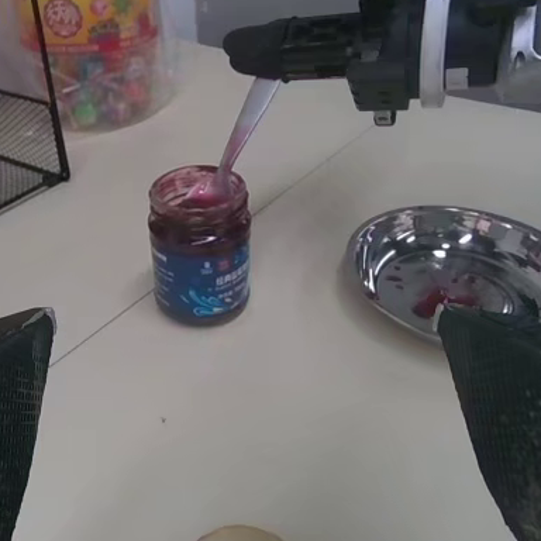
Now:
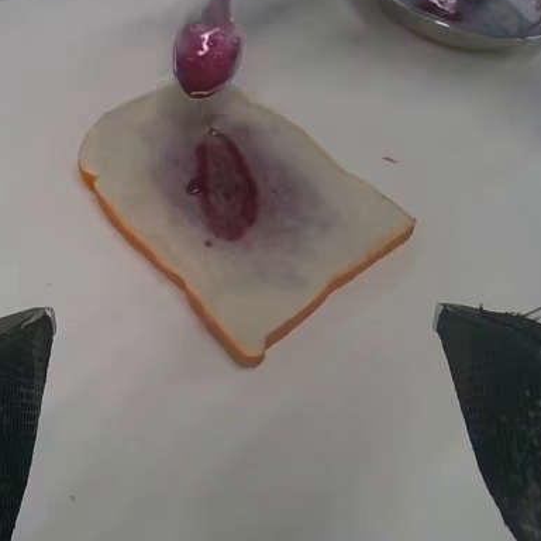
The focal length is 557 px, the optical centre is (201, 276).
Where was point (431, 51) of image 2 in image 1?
hidden
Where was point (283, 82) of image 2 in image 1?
[317, 479]
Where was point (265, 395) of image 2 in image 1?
out of view
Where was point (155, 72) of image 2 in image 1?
[158, 509]
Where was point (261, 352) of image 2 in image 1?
out of view
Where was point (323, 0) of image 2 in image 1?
[326, 329]
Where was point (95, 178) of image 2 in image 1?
out of view
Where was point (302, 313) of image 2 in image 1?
out of view
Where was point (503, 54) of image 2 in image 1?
out of view
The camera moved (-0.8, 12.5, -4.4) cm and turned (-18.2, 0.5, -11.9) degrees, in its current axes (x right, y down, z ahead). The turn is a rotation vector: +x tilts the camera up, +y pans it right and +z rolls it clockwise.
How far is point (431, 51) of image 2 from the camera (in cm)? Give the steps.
Match in image 1: hidden, so can't triangulate
Depth ≈ 34.4 cm
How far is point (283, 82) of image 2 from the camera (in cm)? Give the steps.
Match in image 1: (317, 479)
Lens distortion: small
Without the rotation = (317, 479) rotated by (18.2, -0.5, 11.9) degrees = (281, 312)
Shift in y = 312 − 82 = 230 px
Pixels from centre = 312 − 276 = 36 px
Depth = (focal length × move down − pixels from centre × move ahead) ÷ shift = (557 × 12.5 − 36 × (-4.4)) ÷ 230 = (6962.5 − (-158.4)) ÷ 230 = 7120.9 ÷ 230 = 31.0 cm
